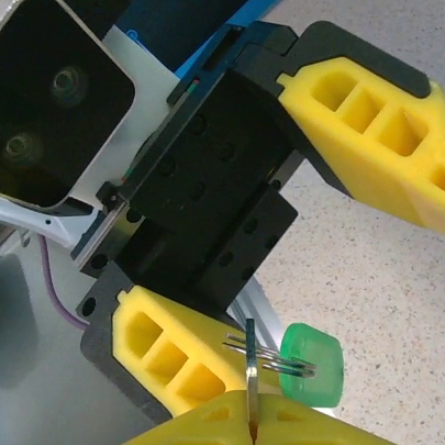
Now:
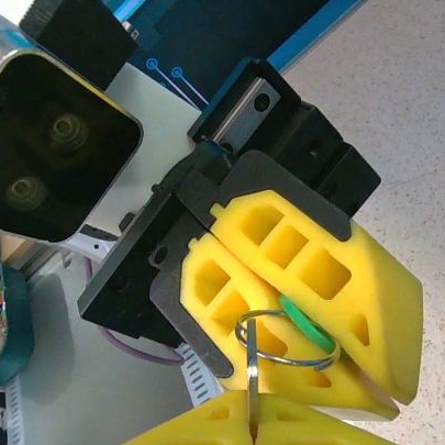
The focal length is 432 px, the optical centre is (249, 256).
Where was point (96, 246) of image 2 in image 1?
[48, 222]
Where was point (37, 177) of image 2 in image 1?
moved
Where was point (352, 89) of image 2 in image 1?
hidden
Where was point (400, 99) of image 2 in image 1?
hidden
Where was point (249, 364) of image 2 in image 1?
moved
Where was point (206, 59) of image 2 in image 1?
[162, 22]
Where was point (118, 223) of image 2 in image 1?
moved
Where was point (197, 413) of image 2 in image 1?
on the gripper
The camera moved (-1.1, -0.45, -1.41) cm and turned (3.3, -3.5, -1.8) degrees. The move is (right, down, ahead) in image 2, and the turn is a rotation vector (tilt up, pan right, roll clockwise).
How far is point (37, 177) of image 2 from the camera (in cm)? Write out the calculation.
In image 1: it moved, so can't triangulate
Depth ≈ 10.3 cm
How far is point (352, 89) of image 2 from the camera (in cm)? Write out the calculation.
In image 1: hidden, so can't triangulate
Depth ≈ 59.5 cm
